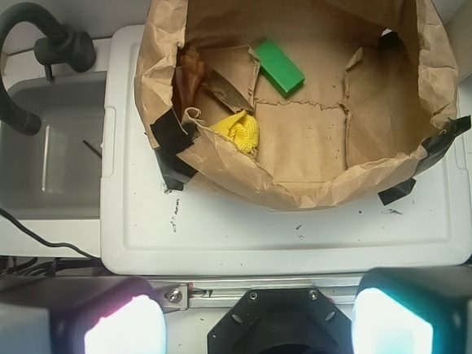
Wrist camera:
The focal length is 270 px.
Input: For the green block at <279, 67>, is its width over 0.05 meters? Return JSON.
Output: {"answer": false}
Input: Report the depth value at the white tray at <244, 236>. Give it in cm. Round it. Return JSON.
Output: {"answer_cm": 29}
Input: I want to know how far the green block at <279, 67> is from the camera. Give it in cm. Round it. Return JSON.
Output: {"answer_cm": 30}
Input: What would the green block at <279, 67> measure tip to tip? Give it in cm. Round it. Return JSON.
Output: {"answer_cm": 7}
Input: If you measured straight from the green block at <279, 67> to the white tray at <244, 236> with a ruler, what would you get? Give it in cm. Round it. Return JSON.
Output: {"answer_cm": 19}
